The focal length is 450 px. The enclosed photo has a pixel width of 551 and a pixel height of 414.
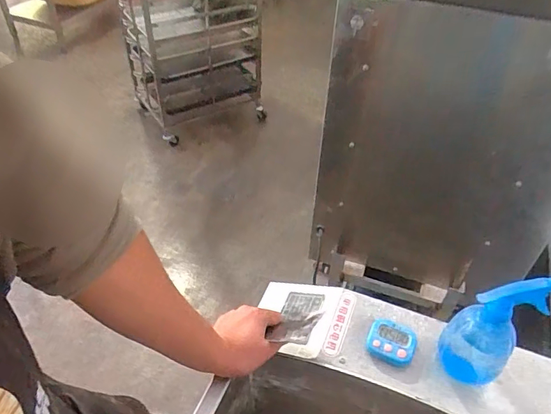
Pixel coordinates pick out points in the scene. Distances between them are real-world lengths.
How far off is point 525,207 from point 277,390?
741mm

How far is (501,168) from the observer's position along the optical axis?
3.360ft

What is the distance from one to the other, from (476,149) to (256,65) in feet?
6.609

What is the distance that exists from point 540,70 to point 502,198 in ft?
1.066

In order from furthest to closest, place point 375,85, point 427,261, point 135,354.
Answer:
point 135,354 → point 427,261 → point 375,85

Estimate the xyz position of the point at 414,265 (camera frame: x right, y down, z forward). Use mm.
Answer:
(403, 169, 1300)

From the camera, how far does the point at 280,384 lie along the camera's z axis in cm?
68.5

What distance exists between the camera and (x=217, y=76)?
102.27 inches

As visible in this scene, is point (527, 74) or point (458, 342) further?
point (527, 74)

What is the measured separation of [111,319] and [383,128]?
0.827 metres

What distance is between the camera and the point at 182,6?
2489mm

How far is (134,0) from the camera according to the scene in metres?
2.173

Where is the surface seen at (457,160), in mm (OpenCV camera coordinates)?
(434, -110, 1068)

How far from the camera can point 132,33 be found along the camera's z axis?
7.866 feet

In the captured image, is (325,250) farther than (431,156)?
Yes

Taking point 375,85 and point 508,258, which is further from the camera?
point 508,258

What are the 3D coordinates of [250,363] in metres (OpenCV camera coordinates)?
(-0.033, 0.210, 0.600)

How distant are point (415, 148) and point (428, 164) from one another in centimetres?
5.4

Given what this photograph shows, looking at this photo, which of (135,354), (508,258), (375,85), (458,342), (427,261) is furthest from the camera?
(135,354)

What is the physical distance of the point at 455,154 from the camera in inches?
41.78

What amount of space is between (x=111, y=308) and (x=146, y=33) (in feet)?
6.656

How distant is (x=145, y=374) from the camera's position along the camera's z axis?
62.09 inches

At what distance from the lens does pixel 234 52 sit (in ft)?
8.056
